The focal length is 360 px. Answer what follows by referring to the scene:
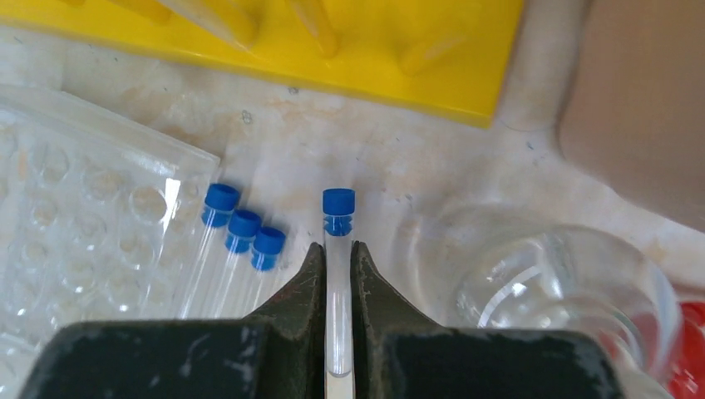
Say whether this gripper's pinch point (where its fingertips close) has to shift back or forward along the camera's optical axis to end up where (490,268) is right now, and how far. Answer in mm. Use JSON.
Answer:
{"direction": "back", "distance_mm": 27}

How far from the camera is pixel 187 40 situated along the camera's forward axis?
0.134 metres

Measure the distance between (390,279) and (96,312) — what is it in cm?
14.5

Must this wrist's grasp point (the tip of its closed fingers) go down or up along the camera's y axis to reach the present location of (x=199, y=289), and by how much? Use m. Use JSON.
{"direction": "down", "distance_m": 0.021}

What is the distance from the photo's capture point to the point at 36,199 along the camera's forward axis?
16.4 cm

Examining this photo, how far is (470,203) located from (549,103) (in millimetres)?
53

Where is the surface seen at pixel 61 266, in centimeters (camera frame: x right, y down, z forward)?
(-14.0, 3.1, 17.0)

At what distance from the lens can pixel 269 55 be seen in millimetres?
135

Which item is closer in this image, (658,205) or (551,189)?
(658,205)

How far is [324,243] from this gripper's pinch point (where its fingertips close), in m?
0.010

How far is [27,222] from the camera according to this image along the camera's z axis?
0.167 metres

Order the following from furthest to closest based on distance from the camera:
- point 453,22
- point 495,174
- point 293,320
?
point 495,174, point 453,22, point 293,320

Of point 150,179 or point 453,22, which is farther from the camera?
point 150,179

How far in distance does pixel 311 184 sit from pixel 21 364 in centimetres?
17.9

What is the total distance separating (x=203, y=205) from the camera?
0.528 ft

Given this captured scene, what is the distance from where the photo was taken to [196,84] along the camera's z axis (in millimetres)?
152

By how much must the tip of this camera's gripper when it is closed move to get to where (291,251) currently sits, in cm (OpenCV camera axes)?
(-2.4, 0.2, 1.7)

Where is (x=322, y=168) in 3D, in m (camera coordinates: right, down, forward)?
(-0.013, -0.015, 0.158)

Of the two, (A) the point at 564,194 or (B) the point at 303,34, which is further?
(A) the point at 564,194

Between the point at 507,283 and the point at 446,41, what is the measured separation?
0.089 m

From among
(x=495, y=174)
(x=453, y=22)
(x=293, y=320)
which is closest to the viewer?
(x=293, y=320)

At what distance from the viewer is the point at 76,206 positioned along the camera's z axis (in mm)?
164

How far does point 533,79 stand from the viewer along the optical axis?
0.147 metres

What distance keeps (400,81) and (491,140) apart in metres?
0.049

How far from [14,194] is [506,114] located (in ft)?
0.735

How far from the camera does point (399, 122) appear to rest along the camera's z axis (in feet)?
0.500

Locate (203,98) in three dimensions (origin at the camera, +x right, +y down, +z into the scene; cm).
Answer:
(-6.4, -4.4, 15.3)
